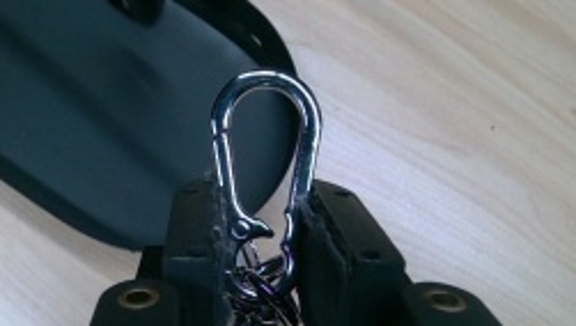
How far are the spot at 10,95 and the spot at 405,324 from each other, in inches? 10.7 inches
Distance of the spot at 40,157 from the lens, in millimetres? 267 millimetres
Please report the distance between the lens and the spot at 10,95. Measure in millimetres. 271 millimetres
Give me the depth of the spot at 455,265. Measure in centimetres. 29.8 centimetres
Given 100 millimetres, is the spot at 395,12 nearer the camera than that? no
